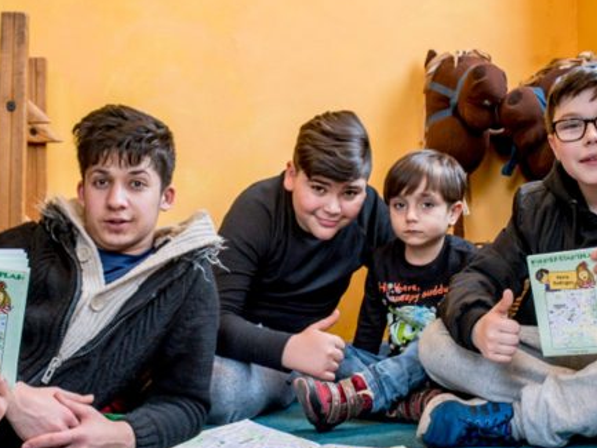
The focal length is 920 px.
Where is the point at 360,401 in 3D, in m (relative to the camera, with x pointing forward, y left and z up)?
(2.04, -0.14, -0.39)

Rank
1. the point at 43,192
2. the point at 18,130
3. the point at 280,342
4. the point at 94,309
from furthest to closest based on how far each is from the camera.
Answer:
the point at 43,192 → the point at 18,130 → the point at 280,342 → the point at 94,309

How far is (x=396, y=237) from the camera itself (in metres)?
2.51

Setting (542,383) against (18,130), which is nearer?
(542,383)

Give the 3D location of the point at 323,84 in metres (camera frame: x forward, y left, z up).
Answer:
(3.29, -0.09, 0.50)

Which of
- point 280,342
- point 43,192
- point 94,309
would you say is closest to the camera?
point 94,309

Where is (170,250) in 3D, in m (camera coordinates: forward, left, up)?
(1.76, 0.25, -0.05)

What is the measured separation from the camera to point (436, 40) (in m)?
3.34

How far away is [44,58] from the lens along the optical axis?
3103 mm

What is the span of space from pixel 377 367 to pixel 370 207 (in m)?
0.59

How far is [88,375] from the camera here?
70.2 inches

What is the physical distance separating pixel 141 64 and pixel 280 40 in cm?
50

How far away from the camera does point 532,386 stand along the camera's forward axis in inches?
73.0

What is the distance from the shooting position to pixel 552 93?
191 cm

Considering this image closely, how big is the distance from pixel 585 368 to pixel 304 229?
874 mm

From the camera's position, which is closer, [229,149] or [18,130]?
[18,130]

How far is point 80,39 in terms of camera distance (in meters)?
3.18

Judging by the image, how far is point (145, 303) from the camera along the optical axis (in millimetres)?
1775

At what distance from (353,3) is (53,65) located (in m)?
1.08

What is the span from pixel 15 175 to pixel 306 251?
0.81m

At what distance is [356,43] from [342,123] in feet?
3.44

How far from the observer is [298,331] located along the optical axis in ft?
8.14

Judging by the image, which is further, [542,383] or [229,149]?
[229,149]
